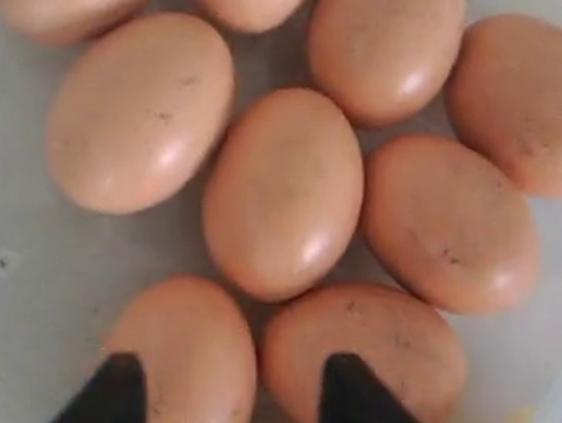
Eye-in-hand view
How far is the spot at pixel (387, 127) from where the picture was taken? about 24.3 cm
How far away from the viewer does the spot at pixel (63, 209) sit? about 23.0 cm
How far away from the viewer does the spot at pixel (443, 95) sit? about 23.5 cm
